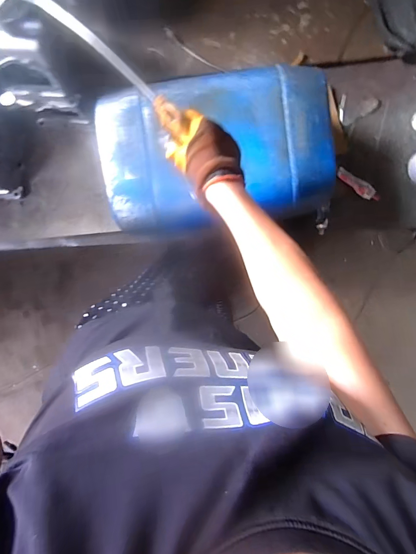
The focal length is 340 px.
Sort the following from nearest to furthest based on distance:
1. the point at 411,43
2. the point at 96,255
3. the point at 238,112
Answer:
the point at 238,112 → the point at 411,43 → the point at 96,255

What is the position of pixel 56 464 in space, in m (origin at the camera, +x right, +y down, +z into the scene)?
(-0.077, 0.094, 0.172)

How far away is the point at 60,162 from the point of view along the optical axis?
2.871 feet

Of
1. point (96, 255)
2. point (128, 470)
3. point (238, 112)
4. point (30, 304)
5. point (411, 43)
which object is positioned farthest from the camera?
point (30, 304)

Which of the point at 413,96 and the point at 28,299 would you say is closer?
the point at 413,96

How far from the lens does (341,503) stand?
0.18m

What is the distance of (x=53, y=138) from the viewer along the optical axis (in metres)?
0.86

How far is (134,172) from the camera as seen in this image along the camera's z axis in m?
0.66

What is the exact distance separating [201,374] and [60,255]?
3.997 ft

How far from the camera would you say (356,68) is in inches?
33.10

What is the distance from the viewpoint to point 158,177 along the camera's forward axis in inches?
25.76

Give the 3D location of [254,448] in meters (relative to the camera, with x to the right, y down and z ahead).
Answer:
(0.026, 0.095, 0.189)

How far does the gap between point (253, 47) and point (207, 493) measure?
953 mm

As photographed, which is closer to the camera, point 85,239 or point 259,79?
point 259,79

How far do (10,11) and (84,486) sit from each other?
70.6 centimetres

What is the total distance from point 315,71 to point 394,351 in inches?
47.04

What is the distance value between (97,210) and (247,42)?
1.812 ft

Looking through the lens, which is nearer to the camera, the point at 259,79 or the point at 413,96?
the point at 259,79

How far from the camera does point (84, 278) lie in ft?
4.05

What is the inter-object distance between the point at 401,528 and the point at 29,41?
0.80 metres

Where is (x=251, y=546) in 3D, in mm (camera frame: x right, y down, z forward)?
(19, 120, 152)

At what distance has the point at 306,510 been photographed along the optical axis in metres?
0.17

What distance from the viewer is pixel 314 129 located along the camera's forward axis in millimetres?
640
